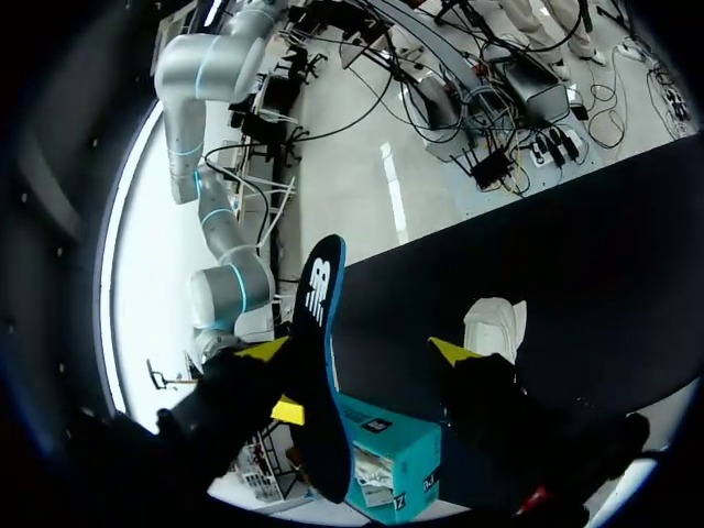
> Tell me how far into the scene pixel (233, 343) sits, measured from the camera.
11.8 in
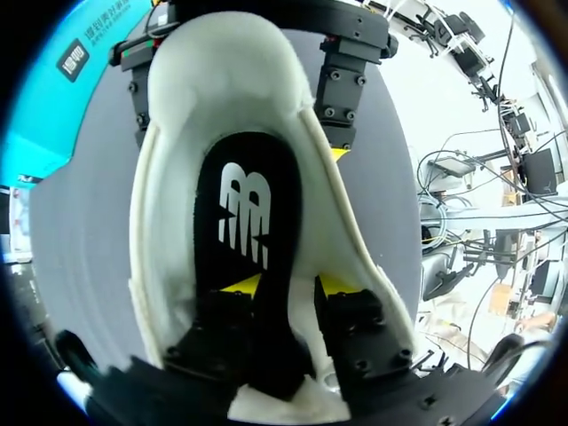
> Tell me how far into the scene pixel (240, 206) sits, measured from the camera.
4.0 in
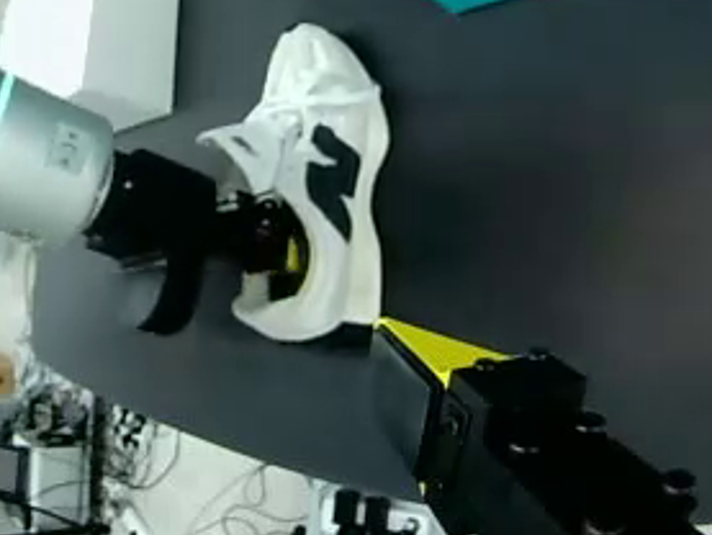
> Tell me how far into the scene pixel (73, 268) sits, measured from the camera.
31.1 in
